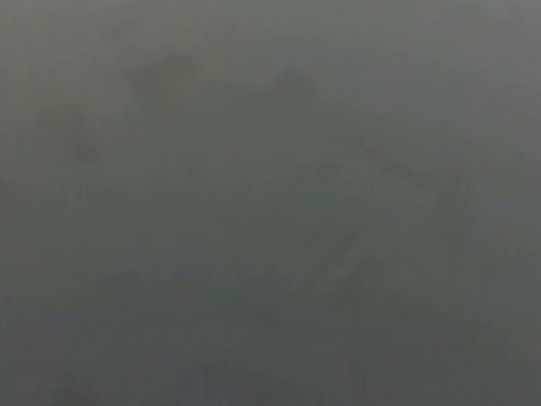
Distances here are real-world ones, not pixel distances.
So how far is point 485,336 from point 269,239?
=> 6.6 centimeters
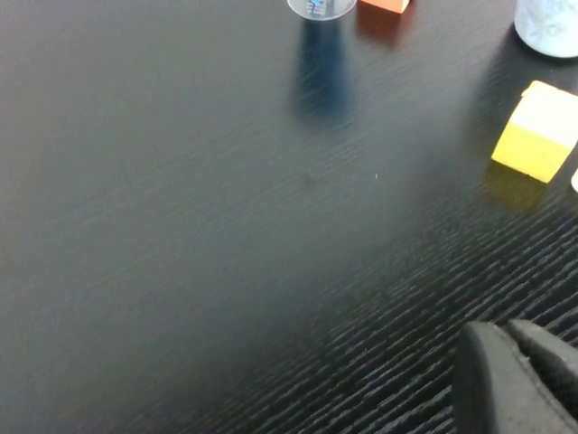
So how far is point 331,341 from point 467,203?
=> 10.9 centimeters
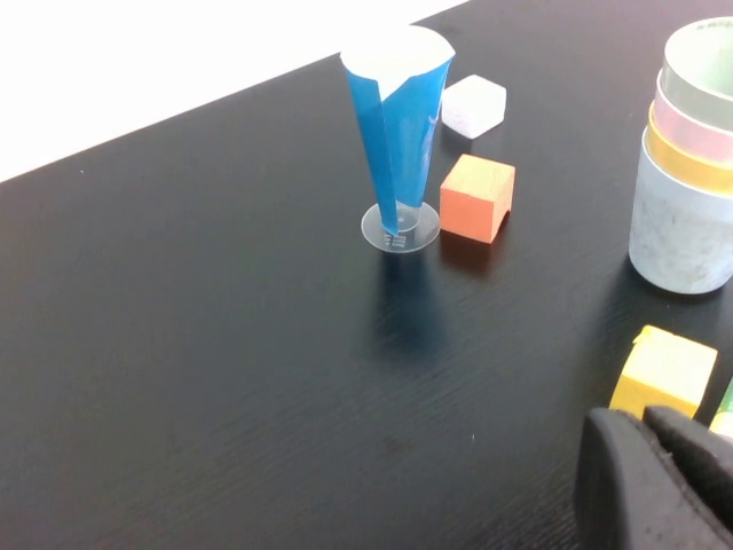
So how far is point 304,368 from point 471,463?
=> 10.3 centimeters
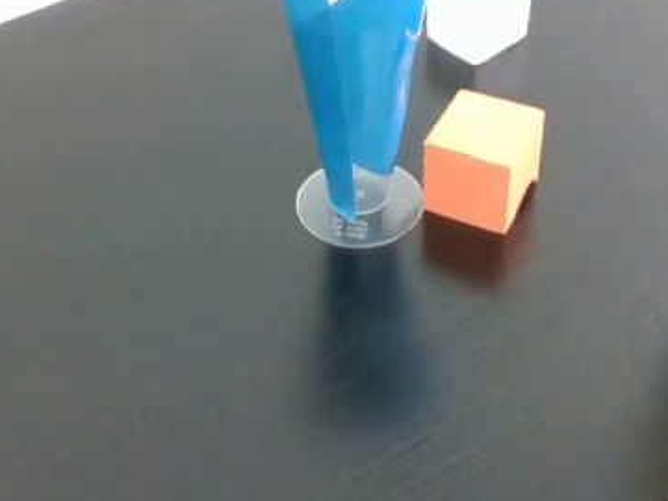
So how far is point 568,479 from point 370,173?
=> 13.7 centimeters
